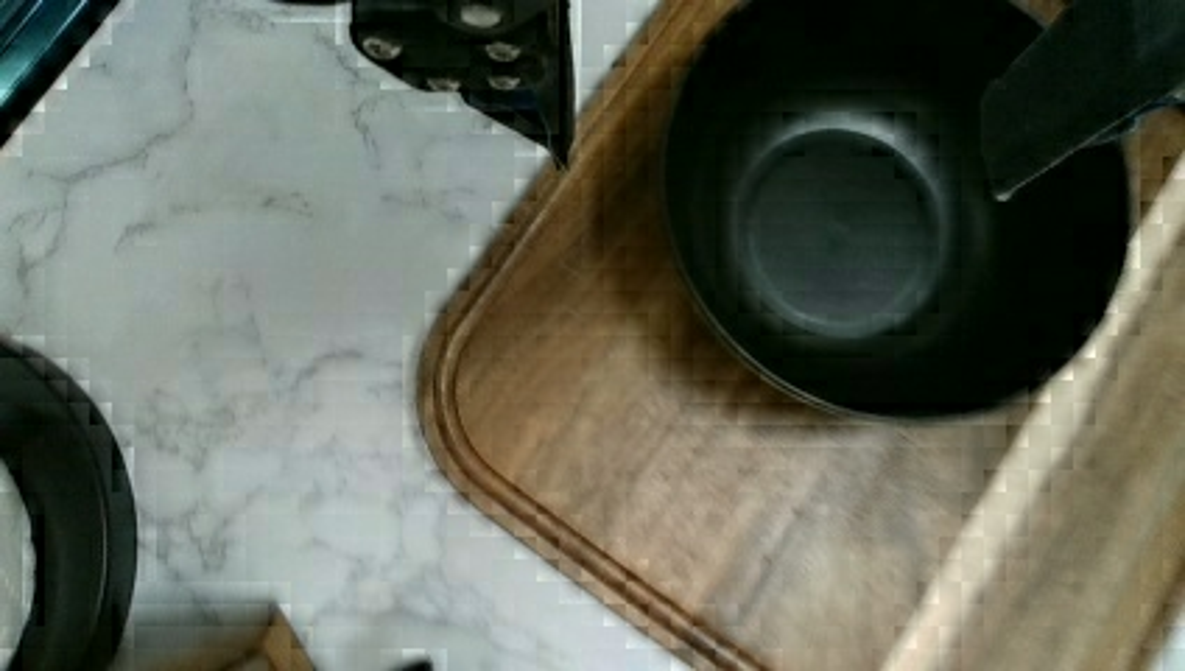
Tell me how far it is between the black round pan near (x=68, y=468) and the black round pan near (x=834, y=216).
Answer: 31.9 cm
